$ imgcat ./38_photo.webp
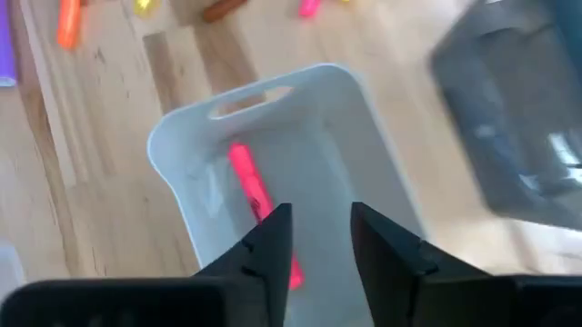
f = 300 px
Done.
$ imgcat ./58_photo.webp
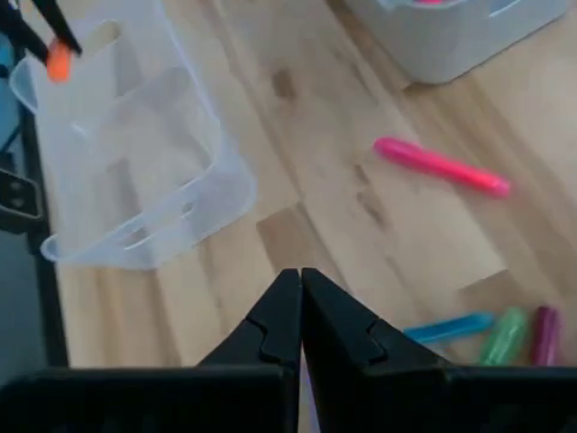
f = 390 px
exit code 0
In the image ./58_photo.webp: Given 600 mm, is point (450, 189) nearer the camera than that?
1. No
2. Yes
2
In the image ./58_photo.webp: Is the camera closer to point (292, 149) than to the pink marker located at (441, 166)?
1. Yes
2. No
2
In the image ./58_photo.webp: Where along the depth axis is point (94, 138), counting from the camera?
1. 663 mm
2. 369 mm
2
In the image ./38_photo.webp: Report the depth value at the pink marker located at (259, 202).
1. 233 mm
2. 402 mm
1
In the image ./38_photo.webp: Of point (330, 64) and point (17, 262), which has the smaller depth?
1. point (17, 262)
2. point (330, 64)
2
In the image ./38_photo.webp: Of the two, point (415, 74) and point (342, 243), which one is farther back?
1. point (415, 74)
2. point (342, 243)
1
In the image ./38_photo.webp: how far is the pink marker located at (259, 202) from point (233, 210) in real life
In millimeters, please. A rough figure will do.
27 mm
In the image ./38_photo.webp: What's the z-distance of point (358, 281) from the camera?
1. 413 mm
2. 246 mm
2
